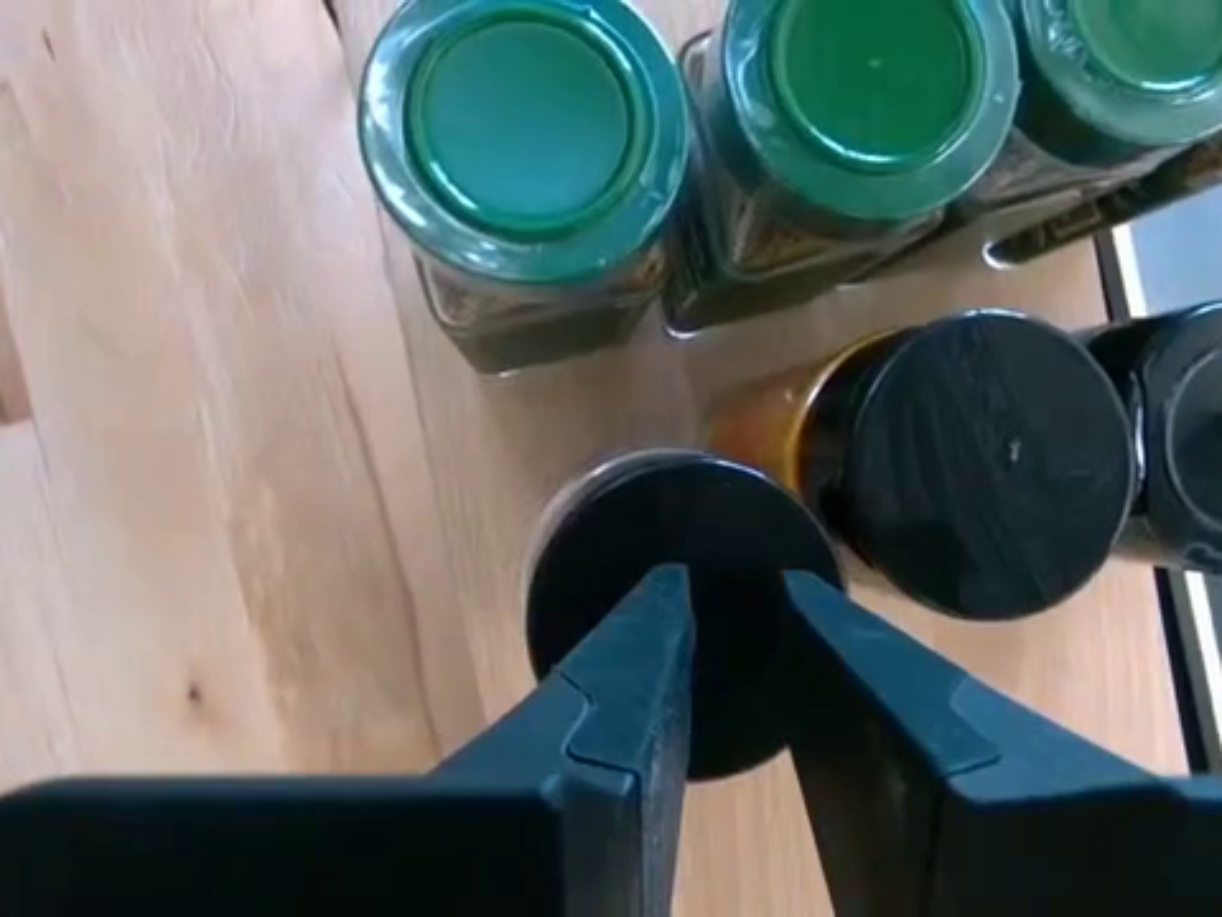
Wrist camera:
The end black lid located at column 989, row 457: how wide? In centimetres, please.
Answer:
Approximately 4.0 centimetres.
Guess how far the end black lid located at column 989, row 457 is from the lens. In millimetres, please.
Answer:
Approximately 110 millimetres.
